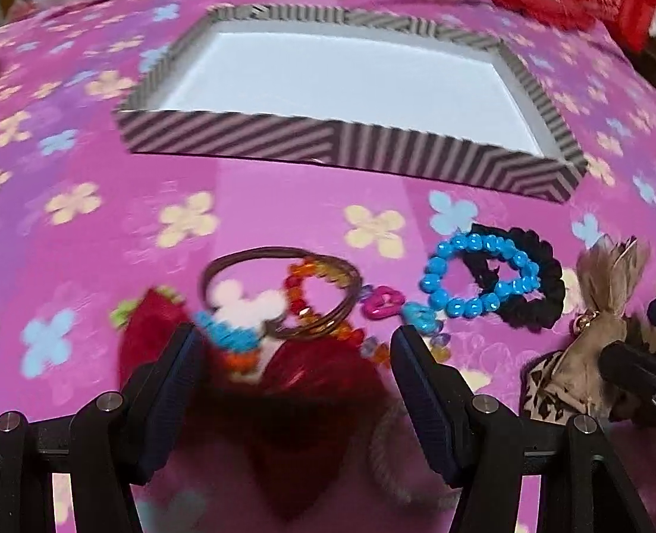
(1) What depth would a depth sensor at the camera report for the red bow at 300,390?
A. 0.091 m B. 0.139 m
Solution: B
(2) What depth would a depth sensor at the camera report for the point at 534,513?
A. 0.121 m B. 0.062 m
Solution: A
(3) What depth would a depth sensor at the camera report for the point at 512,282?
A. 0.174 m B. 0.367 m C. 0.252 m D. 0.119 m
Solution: A
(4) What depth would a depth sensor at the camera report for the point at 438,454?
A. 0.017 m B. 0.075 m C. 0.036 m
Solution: B
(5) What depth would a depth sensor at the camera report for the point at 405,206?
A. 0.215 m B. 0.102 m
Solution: A
